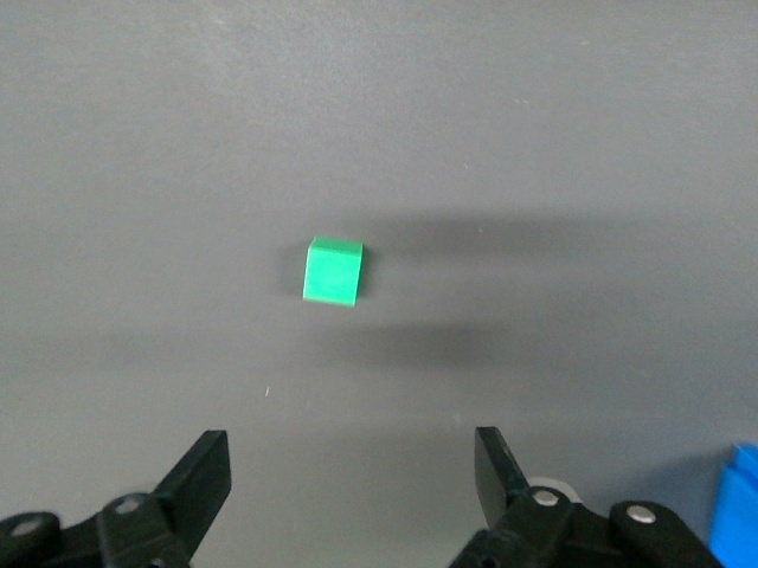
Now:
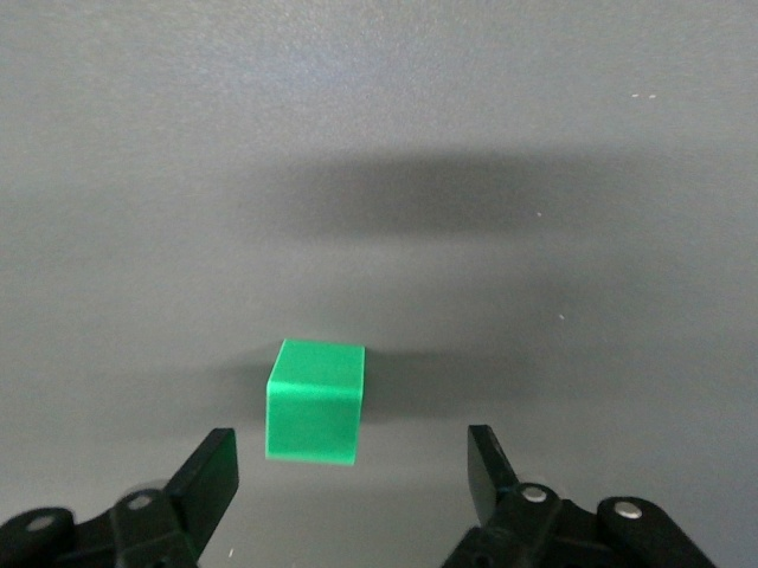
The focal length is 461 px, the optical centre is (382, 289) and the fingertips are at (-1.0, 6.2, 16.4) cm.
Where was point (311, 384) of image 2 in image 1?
[334, 251]
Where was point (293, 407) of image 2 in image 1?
[322, 263]
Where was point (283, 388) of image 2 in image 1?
[317, 251]
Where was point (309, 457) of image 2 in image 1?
[329, 300]
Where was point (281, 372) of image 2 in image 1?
[316, 245]
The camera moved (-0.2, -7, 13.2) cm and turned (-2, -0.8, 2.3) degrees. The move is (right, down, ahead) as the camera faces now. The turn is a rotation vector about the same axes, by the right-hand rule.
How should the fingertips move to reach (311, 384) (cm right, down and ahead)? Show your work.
Match in image 1: (334, 251)
Lens distortion: small
Without the rotation = (334, 251) rotated by (2, 0.8, -2.3) degrees = (339, 237)
Disparity in y = 237 − 384 = -147 px
Pixels from centre = 237 − 289 = -52 px
Depth = (focal length × move down − pixels from centre × move ahead) ÷ disparity = (461 × (-7) − (-52) × 13.2) ÷ (-147) = (-3227 − (-686.4)) ÷ (-147) = -2540.6 ÷ (-147) = 17.3 cm
Right of the camera = (x − centre x) × depth ÷ focal length = (311 − 382) × 17.3 ÷ 461 = -2.7 cm
Down from the camera = (y − centre y) × depth ÷ focal length = (384 − 289) × 17.3 ÷ 461 = 3.6 cm
From the fingertips = (right, down, depth) − fingertips = (-2.7, 3.6, 17.3) − (-1.0, 6.2, 16.4) = (-1.7, -2.6, 0.9) cm
Between the fingers? no
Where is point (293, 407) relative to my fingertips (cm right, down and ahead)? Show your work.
Match in image 1: (322, 263)
Lens distortion: small
Without the rotation = (322, 263) rotated by (2, 0.8, -2.3) degrees = (327, 249)
Disparity in y = 249 − 407 = -158 px
Pixels from centre = 249 − 289 = -40 px
Depth = (focal length × move down − pixels from centre × move ahead) ÷ disparity = (461 × (-7) − (-40) × 13.2) ÷ (-158) = (-3227 − (-528)) ÷ (-158) = -2699 ÷ (-158) = 17.1 cm
Right of the camera = (x − centre x) × depth ÷ focal length = (293 − 382) × 17.1 ÷ 461 = -3.3 cm
Down from the camera = (y − centre y) × depth ÷ focal length = (407 − 289) × 17.1 ÷ 461 = 4.4 cm
From the fingertips = (right, down, depth) − fingertips = (-3.3, 4.4, 17.1) − (-1.0, 6.2, 16.4) = (-2.3, -1.8, 0.7) cm
Between the fingers? maybe
